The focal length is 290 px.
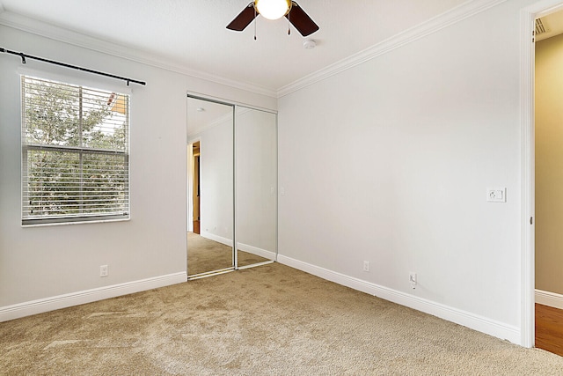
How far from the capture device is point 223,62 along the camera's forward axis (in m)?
3.47

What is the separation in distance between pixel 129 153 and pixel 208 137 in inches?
43.1

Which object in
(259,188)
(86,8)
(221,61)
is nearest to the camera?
(86,8)

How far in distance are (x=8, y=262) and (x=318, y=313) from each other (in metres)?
2.82

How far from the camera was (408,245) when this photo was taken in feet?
9.42

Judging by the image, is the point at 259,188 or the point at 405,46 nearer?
the point at 405,46

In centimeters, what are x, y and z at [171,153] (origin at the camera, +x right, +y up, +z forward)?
(-134, 42, 352)

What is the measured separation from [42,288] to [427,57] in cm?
422

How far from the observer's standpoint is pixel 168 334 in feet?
7.68

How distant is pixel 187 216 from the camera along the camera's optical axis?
3686 mm

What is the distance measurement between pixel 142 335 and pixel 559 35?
4721 mm

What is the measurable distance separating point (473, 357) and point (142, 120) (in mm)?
3742

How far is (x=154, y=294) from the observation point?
10.5 ft

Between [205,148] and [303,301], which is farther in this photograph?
[205,148]

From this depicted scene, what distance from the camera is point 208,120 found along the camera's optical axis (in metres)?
3.98

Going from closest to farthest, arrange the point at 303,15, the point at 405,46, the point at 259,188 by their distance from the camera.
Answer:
1. the point at 303,15
2. the point at 405,46
3. the point at 259,188

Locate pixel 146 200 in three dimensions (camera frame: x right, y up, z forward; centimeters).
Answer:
(-155, -14, 333)

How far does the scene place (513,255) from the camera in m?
2.20

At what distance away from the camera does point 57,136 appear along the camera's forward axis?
2.79 metres

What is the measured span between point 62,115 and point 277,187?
111 inches

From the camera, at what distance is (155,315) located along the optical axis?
267 cm

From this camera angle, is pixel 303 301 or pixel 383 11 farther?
pixel 303 301

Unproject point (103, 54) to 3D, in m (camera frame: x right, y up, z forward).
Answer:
(-1.88, 1.41, 3.05)
